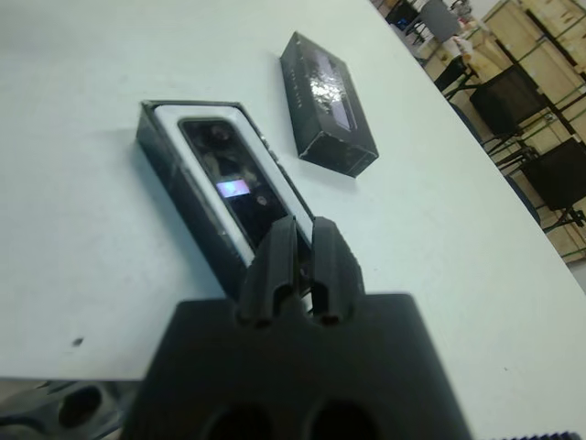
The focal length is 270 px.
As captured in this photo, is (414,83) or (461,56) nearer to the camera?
(414,83)

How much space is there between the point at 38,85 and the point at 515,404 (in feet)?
1.121

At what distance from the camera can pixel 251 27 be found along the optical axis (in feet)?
0.778

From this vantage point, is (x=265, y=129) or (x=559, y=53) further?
(x=559, y=53)

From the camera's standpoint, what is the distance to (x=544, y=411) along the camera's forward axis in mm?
221

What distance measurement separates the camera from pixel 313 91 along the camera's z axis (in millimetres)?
188

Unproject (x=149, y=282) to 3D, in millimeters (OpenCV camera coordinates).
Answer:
(-55, 17, 98)

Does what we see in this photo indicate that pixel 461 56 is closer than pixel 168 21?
No

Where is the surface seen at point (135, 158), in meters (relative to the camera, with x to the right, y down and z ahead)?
(-0.072, -0.033, 0.117)

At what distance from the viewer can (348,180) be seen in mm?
210

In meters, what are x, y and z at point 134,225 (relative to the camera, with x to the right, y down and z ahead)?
(-0.065, -0.004, 0.104)

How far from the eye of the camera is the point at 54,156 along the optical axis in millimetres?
99

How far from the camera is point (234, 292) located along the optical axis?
10.7 centimetres

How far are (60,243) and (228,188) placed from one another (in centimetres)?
5.9

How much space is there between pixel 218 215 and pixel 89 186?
49mm

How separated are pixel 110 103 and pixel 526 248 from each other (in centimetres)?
50.5

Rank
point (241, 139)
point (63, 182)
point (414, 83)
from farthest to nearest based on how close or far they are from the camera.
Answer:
point (414, 83)
point (241, 139)
point (63, 182)

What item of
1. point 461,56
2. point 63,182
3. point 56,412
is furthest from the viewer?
point 461,56

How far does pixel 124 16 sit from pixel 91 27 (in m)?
0.028

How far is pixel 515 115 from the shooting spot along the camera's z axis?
207.3 cm

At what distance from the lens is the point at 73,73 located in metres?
0.118

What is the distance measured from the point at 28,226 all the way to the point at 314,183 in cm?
14.0

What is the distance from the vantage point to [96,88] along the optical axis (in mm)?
122
